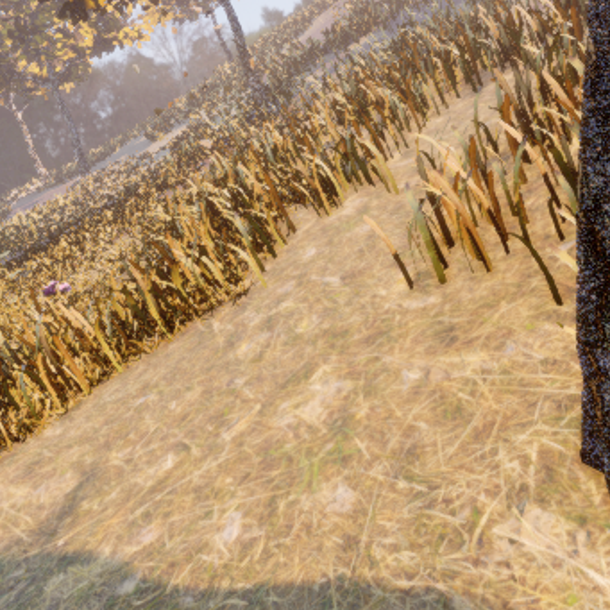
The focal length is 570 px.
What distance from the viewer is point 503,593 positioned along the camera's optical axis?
9.87 ft

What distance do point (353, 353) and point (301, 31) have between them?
144 feet

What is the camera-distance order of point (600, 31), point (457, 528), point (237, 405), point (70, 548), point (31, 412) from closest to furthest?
1. point (600, 31)
2. point (457, 528)
3. point (70, 548)
4. point (237, 405)
5. point (31, 412)

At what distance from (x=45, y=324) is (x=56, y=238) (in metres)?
12.6

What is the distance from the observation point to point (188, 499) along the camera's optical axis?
4.86m

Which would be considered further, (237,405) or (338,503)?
(237,405)

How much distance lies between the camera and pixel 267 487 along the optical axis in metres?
4.54

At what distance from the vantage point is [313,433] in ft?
16.0

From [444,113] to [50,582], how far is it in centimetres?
1063

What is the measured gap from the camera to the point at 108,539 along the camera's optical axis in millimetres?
4862

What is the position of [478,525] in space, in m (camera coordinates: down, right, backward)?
(1.28, 1.01, -3.41)

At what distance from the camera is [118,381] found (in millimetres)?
7984

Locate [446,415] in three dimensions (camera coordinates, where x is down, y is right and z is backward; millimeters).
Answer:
(823, 1043, -4319)

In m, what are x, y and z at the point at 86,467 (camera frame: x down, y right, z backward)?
(1.76, -2.37, -6.14)

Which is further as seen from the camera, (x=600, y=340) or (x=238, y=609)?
(x=238, y=609)

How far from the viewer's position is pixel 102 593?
14.1 ft

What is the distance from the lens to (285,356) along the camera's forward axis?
626 centimetres

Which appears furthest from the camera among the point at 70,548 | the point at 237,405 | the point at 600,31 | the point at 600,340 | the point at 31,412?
the point at 31,412

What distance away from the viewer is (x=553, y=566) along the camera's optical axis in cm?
301

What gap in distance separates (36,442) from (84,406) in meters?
0.73

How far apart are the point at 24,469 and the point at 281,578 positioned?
440 centimetres

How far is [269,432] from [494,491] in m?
2.20
